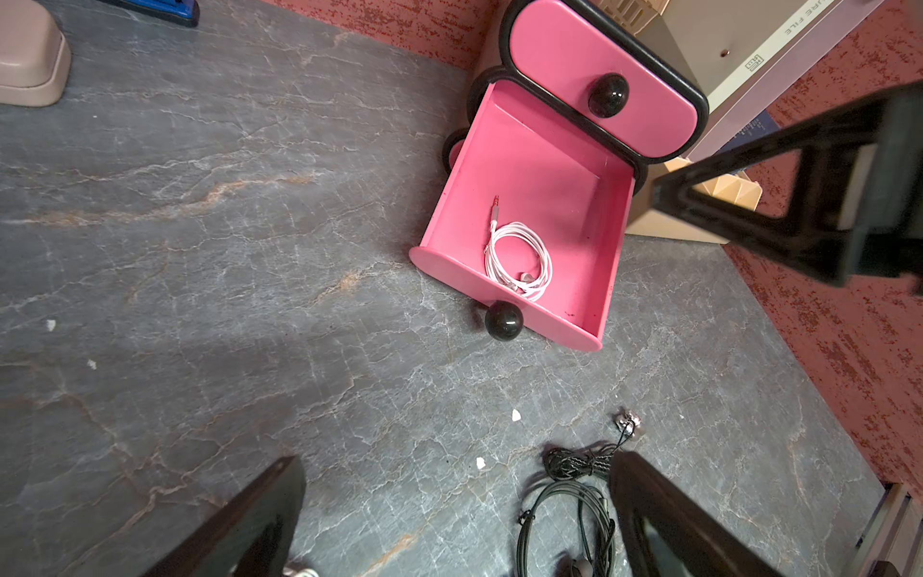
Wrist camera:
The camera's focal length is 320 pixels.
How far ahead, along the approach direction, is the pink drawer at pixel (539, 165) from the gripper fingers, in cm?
28.2 cm along the approach axis.

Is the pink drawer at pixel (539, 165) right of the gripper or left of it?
The answer is right.

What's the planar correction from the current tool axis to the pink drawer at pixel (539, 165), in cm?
You'd move 8.2 cm to the right and 4.2 cm up.

